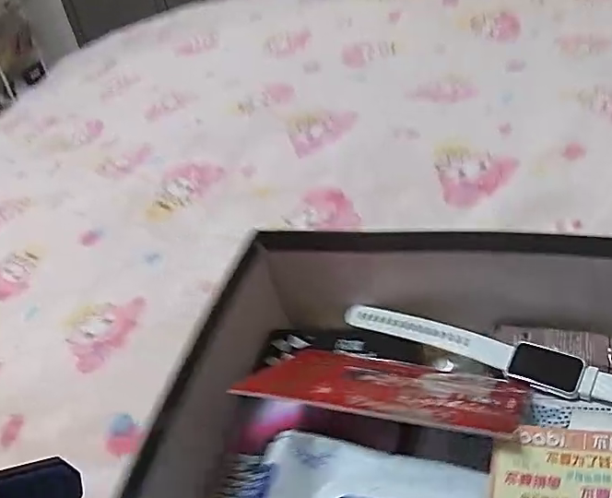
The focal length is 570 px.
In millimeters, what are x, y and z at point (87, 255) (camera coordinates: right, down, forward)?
(-238, -2, 588)

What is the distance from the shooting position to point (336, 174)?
55.6 centimetres

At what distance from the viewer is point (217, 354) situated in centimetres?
31.5

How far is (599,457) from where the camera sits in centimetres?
20.6

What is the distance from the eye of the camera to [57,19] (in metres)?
2.659

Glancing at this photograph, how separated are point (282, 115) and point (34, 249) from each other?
1.109 ft

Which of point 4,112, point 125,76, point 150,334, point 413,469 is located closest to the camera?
point 413,469

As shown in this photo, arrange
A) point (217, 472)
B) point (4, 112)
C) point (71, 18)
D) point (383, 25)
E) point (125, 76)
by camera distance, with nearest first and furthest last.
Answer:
point (217, 472) → point (383, 25) → point (125, 76) → point (4, 112) → point (71, 18)

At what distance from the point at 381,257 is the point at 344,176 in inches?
8.92

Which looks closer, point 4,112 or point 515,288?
point 515,288

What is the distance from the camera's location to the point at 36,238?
0.657 meters

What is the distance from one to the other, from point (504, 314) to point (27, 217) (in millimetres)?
636

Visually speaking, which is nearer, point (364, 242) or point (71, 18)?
point (364, 242)

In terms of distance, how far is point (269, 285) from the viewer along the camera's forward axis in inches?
14.78

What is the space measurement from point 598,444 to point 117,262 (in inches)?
18.87

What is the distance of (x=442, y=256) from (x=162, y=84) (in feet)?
2.440

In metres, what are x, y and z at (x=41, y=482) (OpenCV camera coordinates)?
(-0.082, 0.063, 0.147)

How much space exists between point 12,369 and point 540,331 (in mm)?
453

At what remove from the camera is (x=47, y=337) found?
49.7 centimetres

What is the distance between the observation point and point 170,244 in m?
0.552

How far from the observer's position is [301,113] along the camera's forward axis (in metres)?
0.689

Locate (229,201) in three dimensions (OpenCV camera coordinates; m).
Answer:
(-0.079, -0.050, 0.577)

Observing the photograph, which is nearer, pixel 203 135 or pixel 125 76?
pixel 203 135
